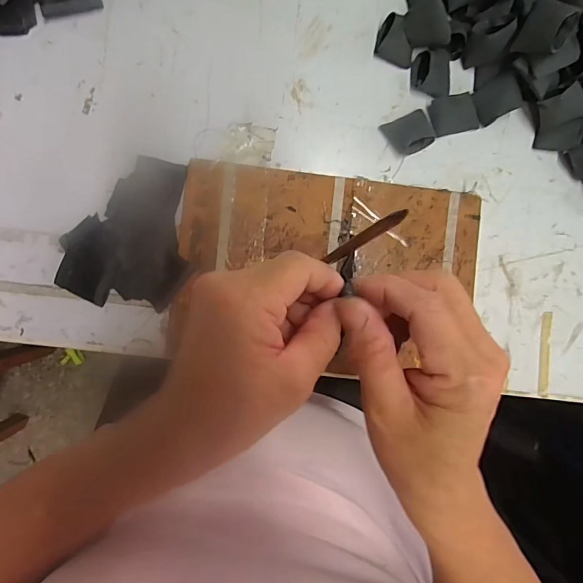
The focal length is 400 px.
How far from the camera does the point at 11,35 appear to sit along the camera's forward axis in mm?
342

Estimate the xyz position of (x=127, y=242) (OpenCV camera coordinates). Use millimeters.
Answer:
(-144, -43, 339)

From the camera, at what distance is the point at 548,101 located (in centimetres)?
36.1

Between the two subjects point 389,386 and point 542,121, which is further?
point 542,121

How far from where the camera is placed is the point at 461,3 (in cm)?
35.5

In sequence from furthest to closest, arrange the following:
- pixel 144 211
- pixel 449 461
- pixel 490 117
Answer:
pixel 490 117 → pixel 144 211 → pixel 449 461

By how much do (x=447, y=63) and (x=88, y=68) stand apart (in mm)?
342

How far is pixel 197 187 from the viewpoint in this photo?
350mm

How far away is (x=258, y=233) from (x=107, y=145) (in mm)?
160

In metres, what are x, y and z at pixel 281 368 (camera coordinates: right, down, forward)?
(-0.005, 0.032, 0.169)

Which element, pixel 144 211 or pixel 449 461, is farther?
pixel 144 211

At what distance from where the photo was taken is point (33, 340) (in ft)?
1.139

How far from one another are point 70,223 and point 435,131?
351mm

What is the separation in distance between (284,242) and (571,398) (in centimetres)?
30.9

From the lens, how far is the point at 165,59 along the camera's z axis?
1.164 ft

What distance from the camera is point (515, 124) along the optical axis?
0.388 metres

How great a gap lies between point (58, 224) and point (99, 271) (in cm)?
6.2

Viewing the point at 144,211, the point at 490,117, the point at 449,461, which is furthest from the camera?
the point at 490,117

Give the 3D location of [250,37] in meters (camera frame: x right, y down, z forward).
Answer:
(-0.040, -0.244, 0.361)

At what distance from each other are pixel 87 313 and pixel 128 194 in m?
0.113

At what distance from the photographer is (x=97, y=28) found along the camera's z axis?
34.6 centimetres

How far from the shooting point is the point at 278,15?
0.365 meters

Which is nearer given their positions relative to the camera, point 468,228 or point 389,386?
point 389,386
